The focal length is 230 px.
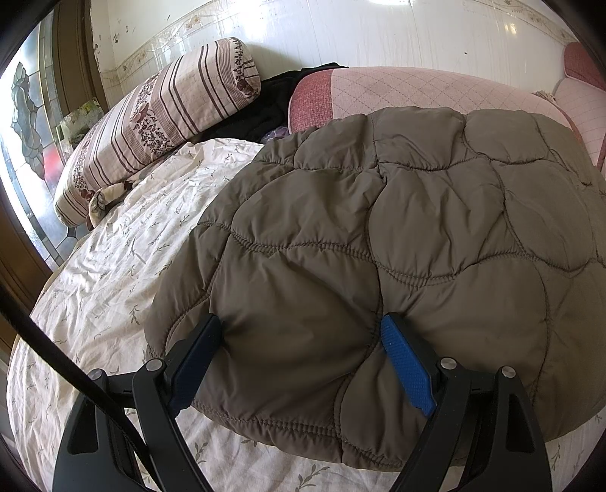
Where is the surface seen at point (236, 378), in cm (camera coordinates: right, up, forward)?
(-3.0, -5.8, 9.4)

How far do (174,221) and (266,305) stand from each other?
29.7cm

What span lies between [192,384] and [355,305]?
0.083 m

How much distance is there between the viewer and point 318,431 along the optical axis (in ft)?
0.270

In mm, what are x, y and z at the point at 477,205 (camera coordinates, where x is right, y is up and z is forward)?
(106, 29, 110)

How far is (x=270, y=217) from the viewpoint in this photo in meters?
0.145

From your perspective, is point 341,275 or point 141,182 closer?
point 341,275

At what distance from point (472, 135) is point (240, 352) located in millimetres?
233

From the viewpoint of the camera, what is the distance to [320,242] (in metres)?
0.128

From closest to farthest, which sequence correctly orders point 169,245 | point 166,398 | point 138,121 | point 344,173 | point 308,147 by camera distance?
point 166,398, point 344,173, point 308,147, point 169,245, point 138,121

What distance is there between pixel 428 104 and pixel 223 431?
0.520 meters

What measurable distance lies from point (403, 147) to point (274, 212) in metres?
0.119

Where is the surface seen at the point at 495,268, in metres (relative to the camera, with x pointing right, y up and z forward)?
(0.101, -0.008, 0.089)

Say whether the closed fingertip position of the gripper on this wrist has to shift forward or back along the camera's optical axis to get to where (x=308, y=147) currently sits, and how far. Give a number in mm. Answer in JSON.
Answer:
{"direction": "forward", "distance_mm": 70}

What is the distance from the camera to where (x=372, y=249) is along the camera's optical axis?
125mm

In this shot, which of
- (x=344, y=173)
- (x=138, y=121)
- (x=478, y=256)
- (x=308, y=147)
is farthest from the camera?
(x=138, y=121)

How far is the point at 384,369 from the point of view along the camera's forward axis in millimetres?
93

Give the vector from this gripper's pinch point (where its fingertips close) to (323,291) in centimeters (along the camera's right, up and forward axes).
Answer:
(1.1, 1.5, -1.6)

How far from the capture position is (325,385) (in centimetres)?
9.3

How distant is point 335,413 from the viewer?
0.087m

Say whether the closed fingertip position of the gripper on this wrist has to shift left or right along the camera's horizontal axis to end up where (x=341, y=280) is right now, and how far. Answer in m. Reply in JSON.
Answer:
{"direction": "right", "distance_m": 0.021}

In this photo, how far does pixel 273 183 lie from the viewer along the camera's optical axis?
16.9 centimetres

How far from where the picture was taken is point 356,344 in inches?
4.10

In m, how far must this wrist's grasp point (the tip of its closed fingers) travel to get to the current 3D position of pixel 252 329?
0.033

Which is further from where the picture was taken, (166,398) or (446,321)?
(446,321)

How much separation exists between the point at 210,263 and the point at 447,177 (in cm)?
16.9

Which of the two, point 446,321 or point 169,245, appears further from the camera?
point 169,245
